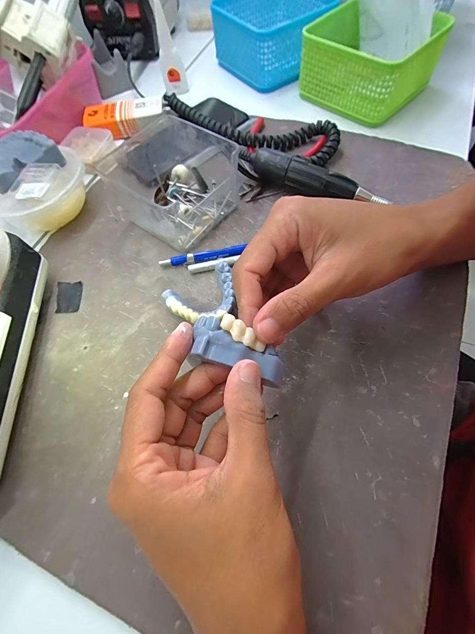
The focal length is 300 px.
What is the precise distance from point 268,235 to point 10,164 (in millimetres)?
286

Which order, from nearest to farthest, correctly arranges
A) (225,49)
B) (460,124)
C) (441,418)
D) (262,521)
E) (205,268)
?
(262,521)
(441,418)
(205,268)
(460,124)
(225,49)

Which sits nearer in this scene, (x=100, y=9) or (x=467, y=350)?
(x=100, y=9)

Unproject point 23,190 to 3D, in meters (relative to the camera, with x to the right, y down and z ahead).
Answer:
(-0.203, -0.119, 0.293)

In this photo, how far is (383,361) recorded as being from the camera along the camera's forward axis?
22.5 centimetres

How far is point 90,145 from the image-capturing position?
0.38 meters

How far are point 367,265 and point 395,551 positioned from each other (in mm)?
170

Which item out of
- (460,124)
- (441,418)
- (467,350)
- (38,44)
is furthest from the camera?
(467,350)

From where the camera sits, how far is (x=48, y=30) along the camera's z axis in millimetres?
338

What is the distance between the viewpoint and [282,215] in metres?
0.17

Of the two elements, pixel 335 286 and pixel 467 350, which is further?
pixel 467 350

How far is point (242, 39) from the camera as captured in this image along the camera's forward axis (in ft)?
1.30

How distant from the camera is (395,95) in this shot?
13.70 inches

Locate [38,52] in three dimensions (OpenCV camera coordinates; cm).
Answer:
(-21.1, -28.0, 33.6)

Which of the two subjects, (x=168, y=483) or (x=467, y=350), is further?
(x=467, y=350)

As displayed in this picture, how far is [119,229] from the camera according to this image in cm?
31.7

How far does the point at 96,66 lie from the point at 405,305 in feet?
1.62

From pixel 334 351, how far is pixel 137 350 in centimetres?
16.2

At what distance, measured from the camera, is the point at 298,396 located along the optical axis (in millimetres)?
218

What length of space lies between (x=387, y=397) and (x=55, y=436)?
0.815ft

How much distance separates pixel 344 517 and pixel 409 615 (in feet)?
0.18

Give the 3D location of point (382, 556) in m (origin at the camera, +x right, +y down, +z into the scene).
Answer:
(0.087, 0.143, 0.167)

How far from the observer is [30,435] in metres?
0.22
